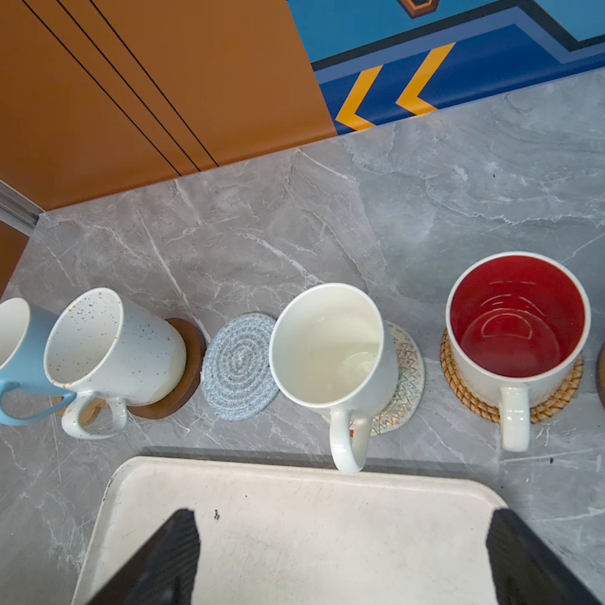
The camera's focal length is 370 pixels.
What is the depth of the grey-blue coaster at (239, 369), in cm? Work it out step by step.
Physical span ≈ 10.9 cm
Edges: (236, 316), (242, 420)
Span in pixels = √((242 - 236)² + (420 - 316)²) = 104 px
Distance from the camera = focal length × physical span / span in pixels = 370 × 10.9 / 104 = 38.8 cm
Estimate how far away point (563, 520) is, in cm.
25.4
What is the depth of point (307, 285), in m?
0.408
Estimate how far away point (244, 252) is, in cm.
45.9
